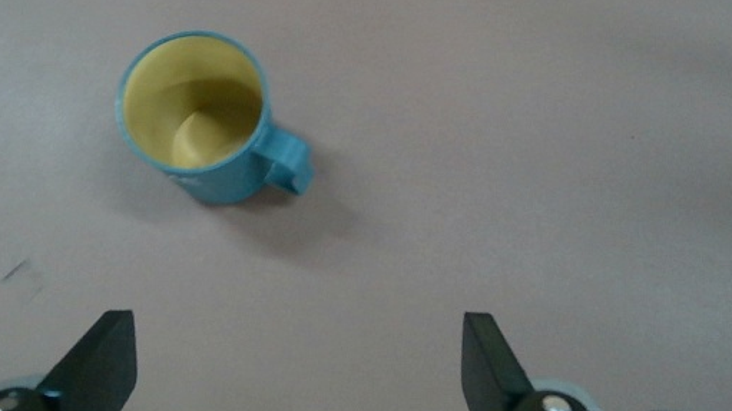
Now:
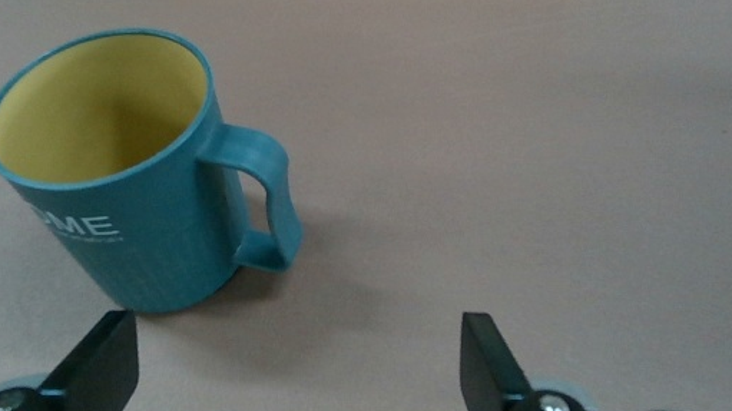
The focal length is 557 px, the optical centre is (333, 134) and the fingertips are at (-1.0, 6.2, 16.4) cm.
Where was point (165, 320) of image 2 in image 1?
[217, 208]
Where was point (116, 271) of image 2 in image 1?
[192, 190]
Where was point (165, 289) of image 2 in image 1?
[219, 195]
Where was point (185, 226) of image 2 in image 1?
[238, 178]
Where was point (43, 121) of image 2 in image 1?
[152, 100]
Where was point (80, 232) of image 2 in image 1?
[176, 180]
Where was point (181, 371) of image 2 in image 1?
[224, 243]
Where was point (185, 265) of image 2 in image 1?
[234, 190]
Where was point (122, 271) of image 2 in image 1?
[196, 189]
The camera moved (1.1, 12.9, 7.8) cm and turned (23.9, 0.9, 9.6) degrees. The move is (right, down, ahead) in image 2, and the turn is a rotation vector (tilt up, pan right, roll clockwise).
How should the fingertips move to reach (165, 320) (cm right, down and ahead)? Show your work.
In image 1: (217, 208)
Lens distortion: small
With the camera's turn undone = (217, 208) rotated by (-23.9, -0.9, -9.6) degrees = (225, 499)
Shift in y = 499 - 320 = 179 px
Pixels from centre = 499 - 134 = 365 px
Depth = (focal length * move down - pixels from centre * move ahead) / shift = (557 * 12.9 - 365 * 7.8) / 179 = (7185.3 - 2847) / 179 = 4338.3 / 179 = 24.2 cm
Right of the camera = (x - centre x) * depth / focal length = (165 - 333) * 24.2 / 557 = -7.3 cm
Down from the camera = (y - centre y) * depth / focal length = (320 - 134) * 24.2 / 557 = 8.1 cm
From the fingertips = (right, down, depth) - fingertips = (-7.3, 8.1, 24.2) - (-1.0, 6.2, 16.4) = (-6.3, 1.9, 7.8) cm
Would the fingertips close on that exact spot? no
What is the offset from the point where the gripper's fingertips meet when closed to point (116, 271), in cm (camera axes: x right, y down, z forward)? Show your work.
In image 1: (192, 190)
Lens distortion: small
With the camera's turn undone = (192, 190) rotated by (-23.9, -0.9, -9.6) degrees = (195, 480)
Shift in y = 480 - 271 = 209 px
Pixels from centre = 480 - 134 = 346 px
Depth = (focal length * move down - pixels from centre * move ahead) / shift = (557 * 12.9 - 346 * 7.8) / 209 = (7185.3 - 2698.8) / 209 = 4486.5 / 209 = 21.5 cm
Right of the camera = (x - centre x) * depth / focal length = (116 - 333) * 21.5 / 557 = -8.4 cm
Down from the camera = (y - centre y) * depth / focal length = (271 - 134) * 21.5 / 557 = 5.3 cm
From the fingertips = (right, down, depth) - fingertips = (-8.4, 5.3, 21.5) - (-1.0, 6.2, 16.4) = (-7.4, -0.9, 5.1) cm
Would the fingertips close on that exact spot? no
